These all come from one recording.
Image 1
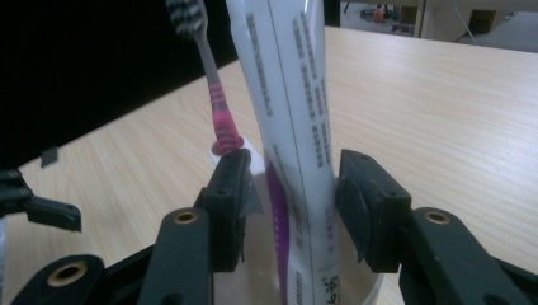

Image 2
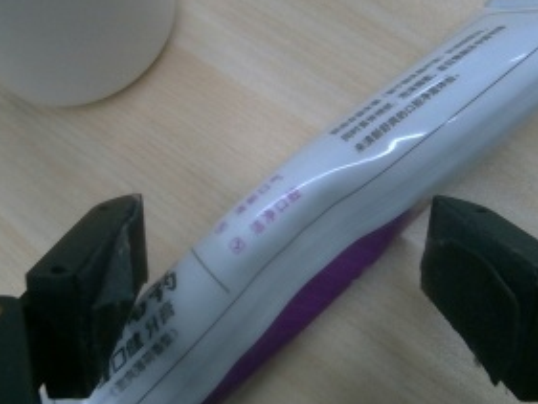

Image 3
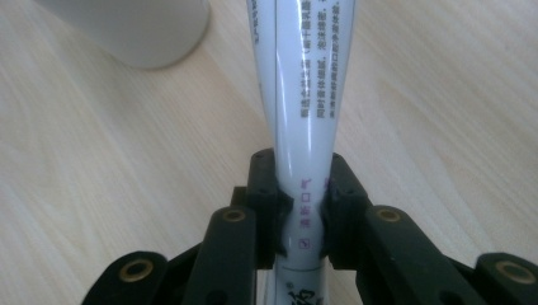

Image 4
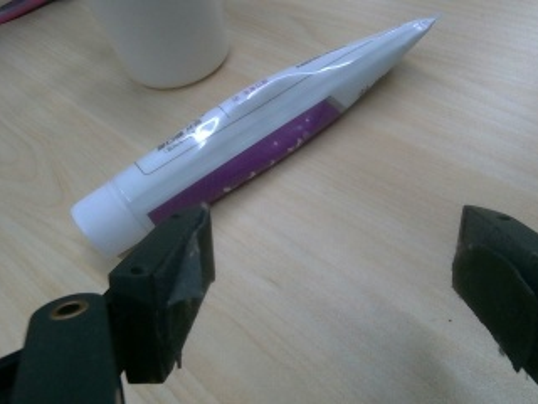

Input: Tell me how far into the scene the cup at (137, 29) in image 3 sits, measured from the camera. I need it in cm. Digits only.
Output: 13.1
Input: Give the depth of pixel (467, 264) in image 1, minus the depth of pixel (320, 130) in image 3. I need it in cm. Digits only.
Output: -2.1
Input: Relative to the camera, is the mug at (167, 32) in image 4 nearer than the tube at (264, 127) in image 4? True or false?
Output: false
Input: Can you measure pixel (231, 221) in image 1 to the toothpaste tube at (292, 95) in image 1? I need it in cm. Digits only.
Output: 4.8
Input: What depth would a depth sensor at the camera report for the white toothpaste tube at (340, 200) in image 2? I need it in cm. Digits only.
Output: 9.5
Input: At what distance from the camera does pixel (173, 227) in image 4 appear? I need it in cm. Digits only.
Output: 8.8
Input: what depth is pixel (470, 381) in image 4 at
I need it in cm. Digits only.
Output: 11.2
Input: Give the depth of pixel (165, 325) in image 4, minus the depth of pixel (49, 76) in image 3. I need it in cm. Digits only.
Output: -10.6
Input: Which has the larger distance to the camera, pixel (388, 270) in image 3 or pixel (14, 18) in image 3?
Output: pixel (14, 18) in image 3
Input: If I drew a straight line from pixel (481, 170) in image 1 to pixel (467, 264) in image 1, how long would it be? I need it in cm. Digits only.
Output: 21.8
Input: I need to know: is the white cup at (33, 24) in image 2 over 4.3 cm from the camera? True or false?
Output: true
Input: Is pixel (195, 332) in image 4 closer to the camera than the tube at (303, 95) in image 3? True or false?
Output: false
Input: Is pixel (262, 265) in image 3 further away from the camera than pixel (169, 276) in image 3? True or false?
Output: true
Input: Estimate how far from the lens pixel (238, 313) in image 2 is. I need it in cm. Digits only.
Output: 9.2
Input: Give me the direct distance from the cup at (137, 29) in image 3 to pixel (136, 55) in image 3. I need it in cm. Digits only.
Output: 2.4
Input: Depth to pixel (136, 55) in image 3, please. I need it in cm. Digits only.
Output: 15.2
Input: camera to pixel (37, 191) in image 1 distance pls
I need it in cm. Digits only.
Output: 32.3
